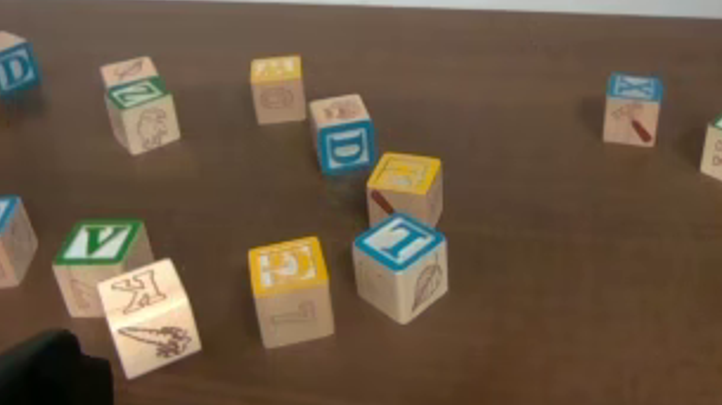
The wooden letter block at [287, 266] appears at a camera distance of 33 cm.
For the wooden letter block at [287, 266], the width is 3 cm.
